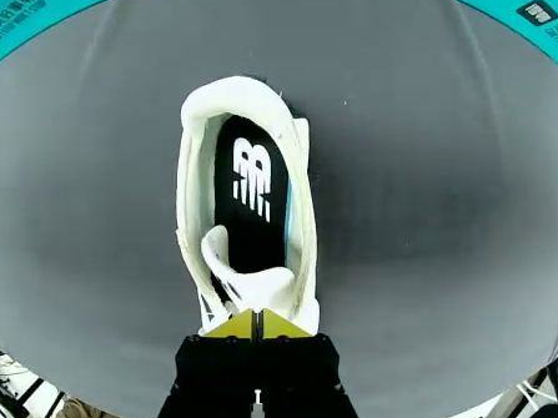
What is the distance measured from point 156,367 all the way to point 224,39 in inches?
15.14

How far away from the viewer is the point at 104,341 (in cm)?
26.4

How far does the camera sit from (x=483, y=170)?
222mm

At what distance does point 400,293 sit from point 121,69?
1.214 ft

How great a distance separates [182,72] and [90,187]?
0.153 m

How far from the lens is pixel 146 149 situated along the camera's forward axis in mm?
219

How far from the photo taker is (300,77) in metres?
0.209

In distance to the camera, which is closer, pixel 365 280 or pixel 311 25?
pixel 311 25

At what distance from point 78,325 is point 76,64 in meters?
0.343

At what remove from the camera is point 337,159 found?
8.74 inches

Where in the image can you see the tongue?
(267,286)

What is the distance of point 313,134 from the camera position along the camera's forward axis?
218 millimetres

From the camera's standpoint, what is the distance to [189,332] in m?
0.254

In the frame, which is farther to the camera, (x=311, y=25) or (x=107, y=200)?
(x=107, y=200)

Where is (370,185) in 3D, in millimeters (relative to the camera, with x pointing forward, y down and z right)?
(226, -21, 82)

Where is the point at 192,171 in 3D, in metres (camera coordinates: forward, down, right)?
(0.152, -0.023, -0.052)

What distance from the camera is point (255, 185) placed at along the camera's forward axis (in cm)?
18.6
